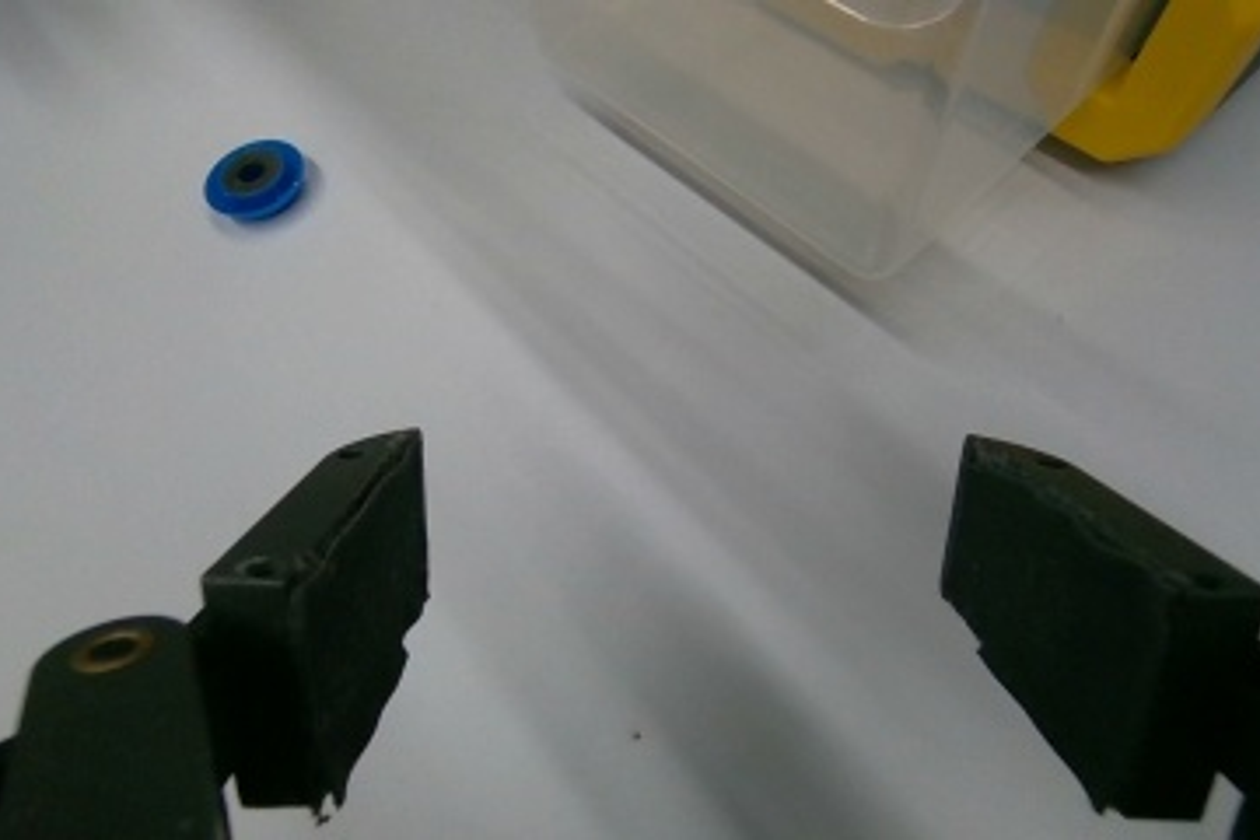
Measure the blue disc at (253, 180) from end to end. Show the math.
Real size ~ 2.8 cm
Endpoints: (208, 180), (302, 180)
Size in the image = 302 - 208 = 94 px
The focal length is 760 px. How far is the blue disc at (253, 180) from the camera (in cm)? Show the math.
Depth = focal length * real size / size in the image = 760 * 2.8 / 94 = 22.6 cm
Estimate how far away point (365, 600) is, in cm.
7.5
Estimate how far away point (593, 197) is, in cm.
20.6
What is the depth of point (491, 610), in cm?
15.8
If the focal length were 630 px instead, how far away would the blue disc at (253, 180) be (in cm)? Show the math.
Depth = focal length * real size / size in the image = 630 * 2.8 / 94 = 18.8 cm
